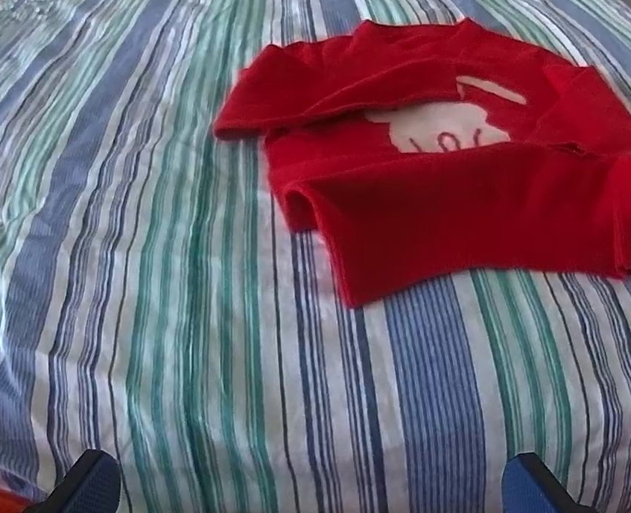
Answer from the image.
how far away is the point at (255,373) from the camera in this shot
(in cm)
approx. 29.3 centimetres
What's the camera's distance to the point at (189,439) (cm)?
approx. 27.2 centimetres
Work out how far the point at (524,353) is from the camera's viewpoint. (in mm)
approx. 284 millimetres
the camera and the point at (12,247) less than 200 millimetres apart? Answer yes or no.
no
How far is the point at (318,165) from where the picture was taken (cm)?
approx. 38.8 centimetres
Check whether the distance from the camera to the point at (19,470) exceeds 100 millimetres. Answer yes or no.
yes
